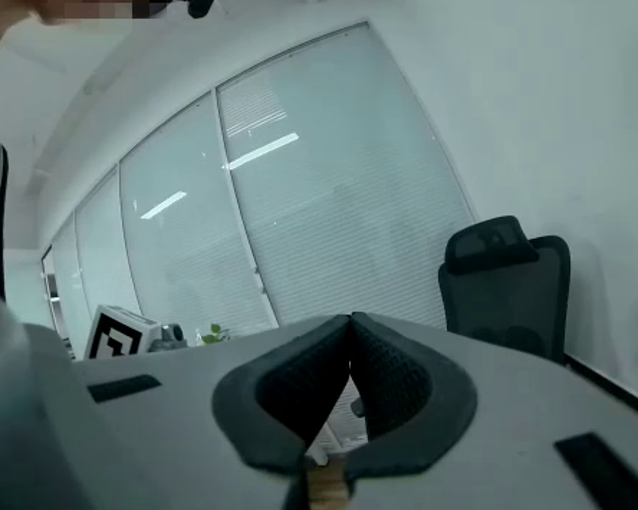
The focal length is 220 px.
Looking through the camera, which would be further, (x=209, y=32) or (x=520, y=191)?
(x=209, y=32)

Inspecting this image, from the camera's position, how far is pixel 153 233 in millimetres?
1374

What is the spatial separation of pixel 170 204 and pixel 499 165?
1.93 metres

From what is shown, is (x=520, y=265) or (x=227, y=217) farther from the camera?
(x=227, y=217)

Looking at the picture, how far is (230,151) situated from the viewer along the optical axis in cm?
115.4

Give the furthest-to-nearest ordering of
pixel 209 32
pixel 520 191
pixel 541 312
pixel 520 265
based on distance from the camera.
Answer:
pixel 209 32 → pixel 520 191 → pixel 520 265 → pixel 541 312

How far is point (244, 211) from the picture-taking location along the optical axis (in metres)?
1.16

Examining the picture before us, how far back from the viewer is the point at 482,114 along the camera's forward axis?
735 mm

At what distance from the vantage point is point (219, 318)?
4.154 feet

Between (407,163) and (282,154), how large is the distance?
25.75 inches

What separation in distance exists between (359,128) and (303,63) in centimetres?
58.7

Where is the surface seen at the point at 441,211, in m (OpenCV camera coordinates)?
(0.574, -0.185, 0.901)

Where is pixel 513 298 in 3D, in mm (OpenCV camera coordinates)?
(642, 184, 575)

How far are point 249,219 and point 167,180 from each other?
2.442ft

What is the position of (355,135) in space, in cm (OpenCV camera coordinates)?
(17.3, -59.2, 96.1)

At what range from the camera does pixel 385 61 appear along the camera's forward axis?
86.3cm

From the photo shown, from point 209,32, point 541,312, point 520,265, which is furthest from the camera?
point 209,32

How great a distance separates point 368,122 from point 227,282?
114.9 cm

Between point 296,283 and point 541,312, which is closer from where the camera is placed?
point 541,312

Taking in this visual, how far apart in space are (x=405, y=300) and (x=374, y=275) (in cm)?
19.7

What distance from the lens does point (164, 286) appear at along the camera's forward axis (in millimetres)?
1377

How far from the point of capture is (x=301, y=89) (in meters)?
1.01

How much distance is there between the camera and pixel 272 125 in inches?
42.17
